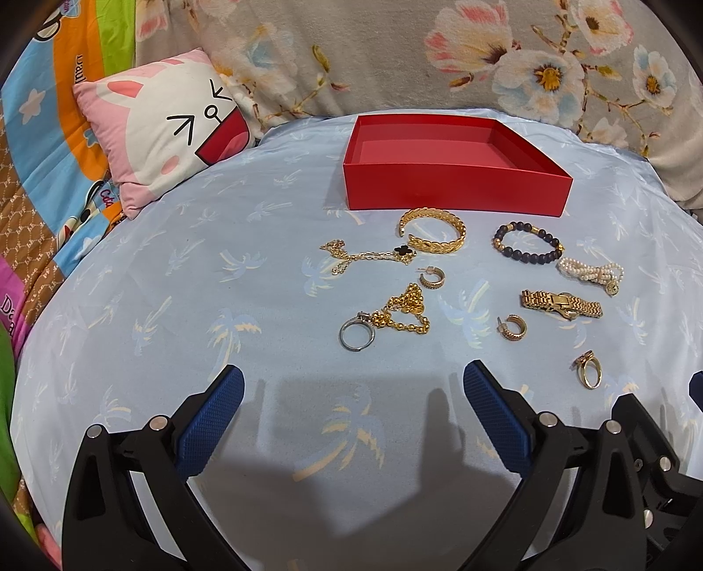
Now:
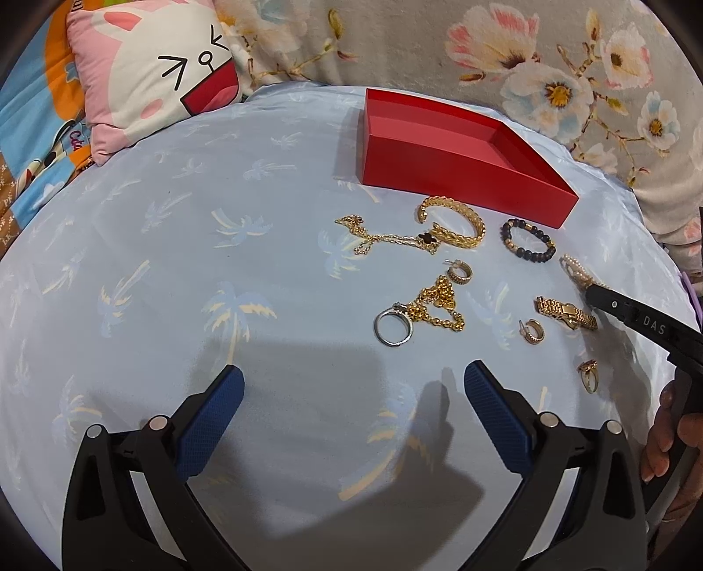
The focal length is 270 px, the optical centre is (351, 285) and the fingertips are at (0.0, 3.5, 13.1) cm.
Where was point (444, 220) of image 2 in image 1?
[425, 230]
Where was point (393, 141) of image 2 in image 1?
[367, 165]
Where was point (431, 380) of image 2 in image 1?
[388, 379]
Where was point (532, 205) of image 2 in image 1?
[525, 198]
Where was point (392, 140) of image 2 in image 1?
[366, 165]
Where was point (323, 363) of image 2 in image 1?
[292, 366]
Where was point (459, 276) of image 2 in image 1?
[430, 281]
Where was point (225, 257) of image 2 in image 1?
[227, 289]
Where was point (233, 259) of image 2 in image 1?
[233, 290]
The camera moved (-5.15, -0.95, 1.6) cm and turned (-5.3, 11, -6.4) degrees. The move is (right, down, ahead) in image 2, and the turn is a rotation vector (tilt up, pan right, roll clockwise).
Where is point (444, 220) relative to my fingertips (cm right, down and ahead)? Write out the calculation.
Same point in image 1: (425, 230)
Lens distortion: small
Corrected for the turn = (425, 230) rotated by (5.3, -11, 6.4) degrees = (379, 212)
Parallax in x = 379 - 444 = -65 px
Pixels from centre = 379 - 351 = 28 px
Depth = (focal length · move right - pixels from centre · move ahead) / parallax = (270 · (-5.15) - 28 · 1.6) / (-65) = (-1390.5 - 44.8) / (-65) = -1435.3 / (-65) = 22.1 cm
Right of the camera ≈ 8.1 cm
Down from the camera ≈ -5.6 cm
From the fingertips = (right, down, depth) - fingertips = (8.1, -5.6, 22.1) - (0.0, 3.5, 13.1) = (8.1, -9.1, 9.0) cm
Between the fingers? no
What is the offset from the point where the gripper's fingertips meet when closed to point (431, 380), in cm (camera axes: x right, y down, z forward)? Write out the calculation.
Same point in image 1: (388, 379)
Lens distortion: small
Corrected for the turn = (388, 379) rotated by (5.3, -11, 6.4) degrees = (327, 352)
Parallax in x = 327 - 431 = -104 px
Pixels from centre = 327 - 351 = -24 px
Depth = (focal length · move right - pixels from centre · move ahead) / parallax = (270 · (-5.15) - (-24) · 1.6) / (-104) = (-1390.5 - (-38.4)) / (-104) = -1352.1 / (-104) = 13.0 cm
Right of the camera ≈ 4.1 cm
Down from the camera ≈ 4.9 cm
From the fingertips = (right, down, depth) - fingertips = (4.1, 4.9, 13.0) - (0.0, 3.5, 13.1) = (4.1, 1.4, -0.1) cm
Between the fingers? maybe
